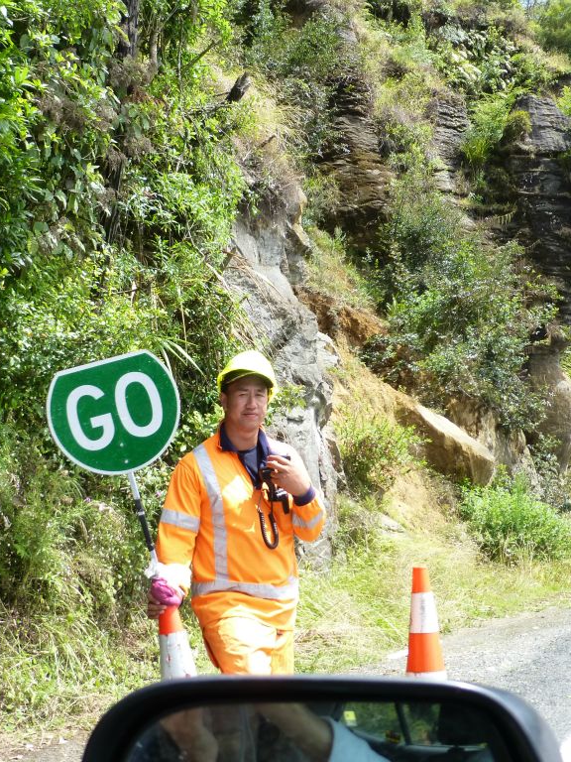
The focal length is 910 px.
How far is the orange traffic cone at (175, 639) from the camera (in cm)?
420.7
